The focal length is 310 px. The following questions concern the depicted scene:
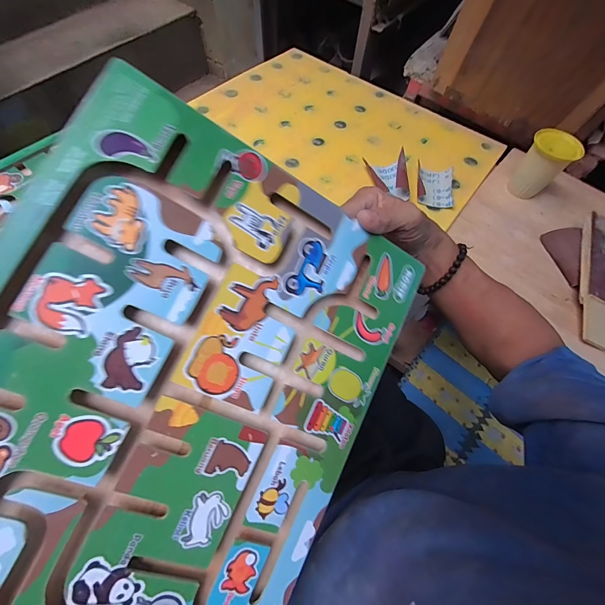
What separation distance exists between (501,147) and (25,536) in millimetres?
911

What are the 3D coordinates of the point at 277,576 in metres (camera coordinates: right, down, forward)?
(-0.021, 0.223, 0.253)

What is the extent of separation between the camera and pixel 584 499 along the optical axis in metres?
0.214

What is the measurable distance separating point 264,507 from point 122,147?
28.9cm

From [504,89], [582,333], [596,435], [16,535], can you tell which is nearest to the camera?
[16,535]

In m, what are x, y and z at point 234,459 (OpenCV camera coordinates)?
(-0.053, 0.122, 0.240)

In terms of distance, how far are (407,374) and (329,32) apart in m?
1.209

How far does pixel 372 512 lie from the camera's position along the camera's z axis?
1.203 feet

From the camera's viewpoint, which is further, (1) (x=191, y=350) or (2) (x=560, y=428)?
(2) (x=560, y=428)

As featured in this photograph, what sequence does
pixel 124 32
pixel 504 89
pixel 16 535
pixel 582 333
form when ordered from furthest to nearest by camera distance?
1. pixel 124 32
2. pixel 504 89
3. pixel 582 333
4. pixel 16 535

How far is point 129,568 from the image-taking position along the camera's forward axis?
0.216 m

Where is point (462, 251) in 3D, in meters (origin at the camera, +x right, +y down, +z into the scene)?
(0.182, -0.058, 0.353)

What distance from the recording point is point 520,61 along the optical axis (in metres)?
0.562

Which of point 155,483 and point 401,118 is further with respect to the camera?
point 401,118

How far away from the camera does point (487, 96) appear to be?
625mm

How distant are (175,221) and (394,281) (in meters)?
0.195

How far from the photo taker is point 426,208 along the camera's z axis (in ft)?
1.859

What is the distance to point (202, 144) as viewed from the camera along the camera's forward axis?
0.765ft

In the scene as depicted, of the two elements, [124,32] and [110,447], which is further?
[124,32]

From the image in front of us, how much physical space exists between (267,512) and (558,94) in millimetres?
805

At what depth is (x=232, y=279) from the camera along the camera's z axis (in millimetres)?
240

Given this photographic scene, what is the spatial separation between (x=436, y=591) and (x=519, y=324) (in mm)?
279

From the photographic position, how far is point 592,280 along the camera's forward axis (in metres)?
0.494
